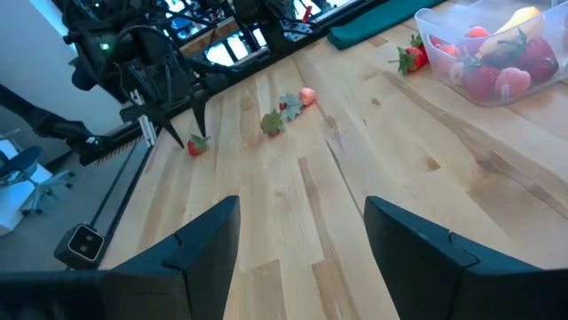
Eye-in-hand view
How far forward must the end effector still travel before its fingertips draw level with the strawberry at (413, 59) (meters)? 0.324m
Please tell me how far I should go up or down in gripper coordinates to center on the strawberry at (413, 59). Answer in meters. up 0.047m
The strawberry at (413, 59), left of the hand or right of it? right
